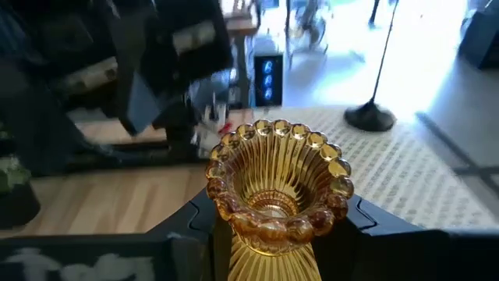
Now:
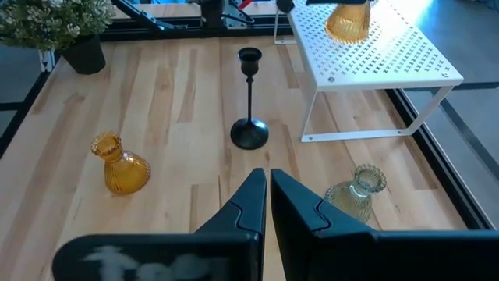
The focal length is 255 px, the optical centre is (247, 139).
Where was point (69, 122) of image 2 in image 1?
out of view
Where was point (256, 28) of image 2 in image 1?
hidden
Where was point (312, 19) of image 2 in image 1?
hidden
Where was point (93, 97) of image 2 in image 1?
out of view
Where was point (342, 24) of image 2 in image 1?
hidden
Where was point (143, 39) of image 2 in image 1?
[100, 170]
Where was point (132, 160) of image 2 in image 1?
out of view
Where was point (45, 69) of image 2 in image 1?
out of view
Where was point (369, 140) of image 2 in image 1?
out of view
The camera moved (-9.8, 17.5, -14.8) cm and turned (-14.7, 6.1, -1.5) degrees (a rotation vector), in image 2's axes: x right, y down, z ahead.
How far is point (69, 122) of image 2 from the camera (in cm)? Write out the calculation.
In image 1: out of view, so can't triangulate
Depth ≈ 47.1 cm
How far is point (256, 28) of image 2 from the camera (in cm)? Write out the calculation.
In image 1: hidden, so can't triangulate
Depth ≈ 64.5 cm
